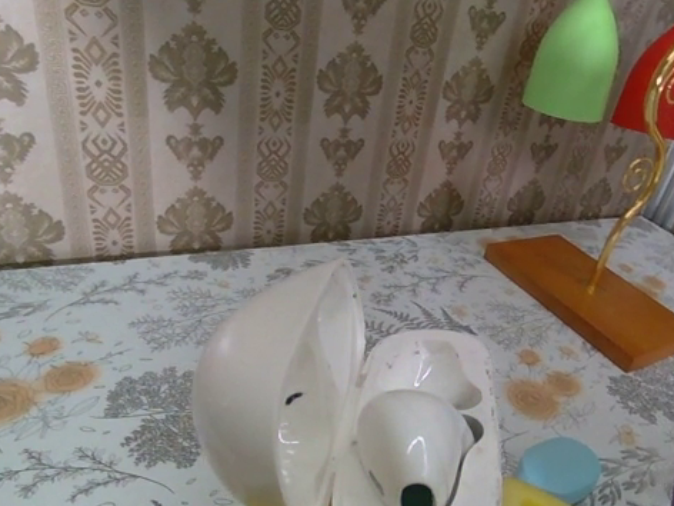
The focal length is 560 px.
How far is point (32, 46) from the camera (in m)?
0.39
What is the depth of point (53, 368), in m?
0.37
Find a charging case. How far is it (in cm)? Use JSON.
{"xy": [284, 376], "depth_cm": 6.1}
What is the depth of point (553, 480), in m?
0.35
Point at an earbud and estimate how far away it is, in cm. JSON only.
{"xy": [414, 439], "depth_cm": 6.4}
